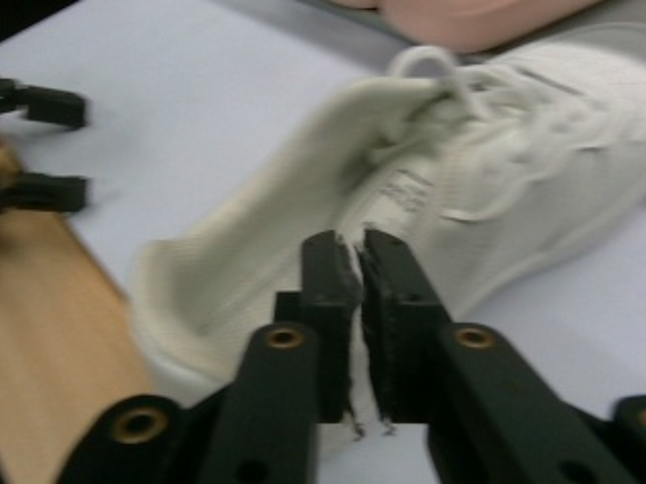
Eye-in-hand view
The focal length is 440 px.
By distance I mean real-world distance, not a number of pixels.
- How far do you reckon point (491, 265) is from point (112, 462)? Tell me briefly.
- They're about 15.5 cm apart.
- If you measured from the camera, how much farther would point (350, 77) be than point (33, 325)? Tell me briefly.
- About 5.6 cm.
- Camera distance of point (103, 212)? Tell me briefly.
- The camera is 26.6 cm from point (103, 212).
